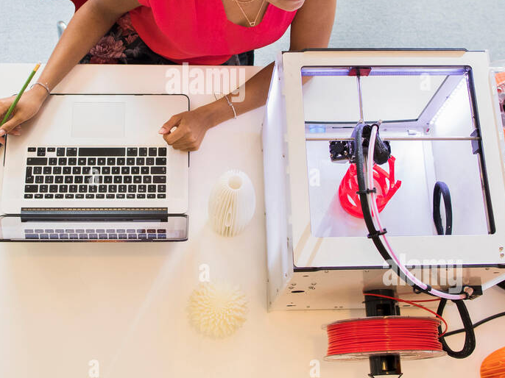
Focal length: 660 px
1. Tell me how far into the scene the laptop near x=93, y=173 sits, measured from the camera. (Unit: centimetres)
123
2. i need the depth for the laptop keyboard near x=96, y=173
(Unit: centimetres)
123
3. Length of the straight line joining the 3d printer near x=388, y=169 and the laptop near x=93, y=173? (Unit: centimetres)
54
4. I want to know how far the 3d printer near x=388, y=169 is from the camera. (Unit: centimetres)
116
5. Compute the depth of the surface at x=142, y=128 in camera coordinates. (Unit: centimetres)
128
